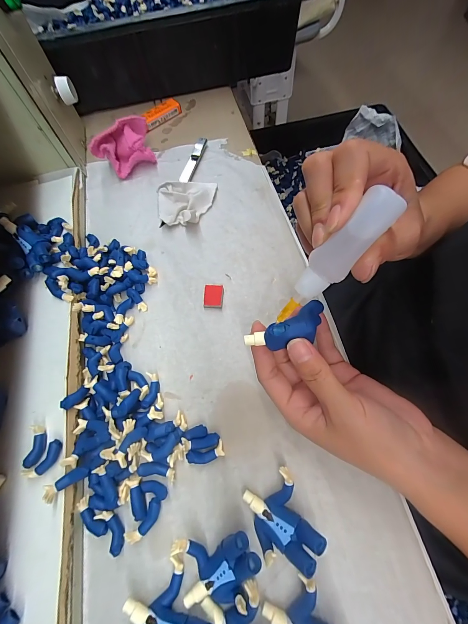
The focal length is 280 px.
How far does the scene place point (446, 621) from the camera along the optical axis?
0.17 metres

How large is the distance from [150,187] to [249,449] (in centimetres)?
31.3

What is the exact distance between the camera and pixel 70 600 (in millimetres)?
176

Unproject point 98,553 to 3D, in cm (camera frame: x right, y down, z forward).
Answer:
(-9.5, 16.9, 19.3)

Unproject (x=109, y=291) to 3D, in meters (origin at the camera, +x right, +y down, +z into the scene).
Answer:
(-0.119, -0.020, 0.265)

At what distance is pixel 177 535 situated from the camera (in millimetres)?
197

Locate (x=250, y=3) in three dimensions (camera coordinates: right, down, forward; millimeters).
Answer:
(20, -362, 325)

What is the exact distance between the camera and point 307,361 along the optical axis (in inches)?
6.84

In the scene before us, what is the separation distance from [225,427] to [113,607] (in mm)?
132

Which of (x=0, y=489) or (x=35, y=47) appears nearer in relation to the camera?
(x=0, y=489)

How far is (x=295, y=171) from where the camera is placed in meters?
0.65

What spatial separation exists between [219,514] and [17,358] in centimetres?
21.1

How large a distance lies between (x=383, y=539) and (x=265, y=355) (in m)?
0.15

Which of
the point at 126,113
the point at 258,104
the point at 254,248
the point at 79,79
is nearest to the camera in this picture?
the point at 254,248

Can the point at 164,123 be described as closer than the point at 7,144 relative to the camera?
No

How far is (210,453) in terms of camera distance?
21.3cm

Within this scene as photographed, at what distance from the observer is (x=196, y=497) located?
206mm

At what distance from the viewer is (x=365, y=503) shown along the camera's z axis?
19.6cm

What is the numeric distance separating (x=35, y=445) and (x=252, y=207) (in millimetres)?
297

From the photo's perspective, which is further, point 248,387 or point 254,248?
point 254,248

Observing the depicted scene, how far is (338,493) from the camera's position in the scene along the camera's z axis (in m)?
0.20

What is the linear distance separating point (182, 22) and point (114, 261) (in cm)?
30.3

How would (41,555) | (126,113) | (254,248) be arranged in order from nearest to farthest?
(41,555)
(254,248)
(126,113)
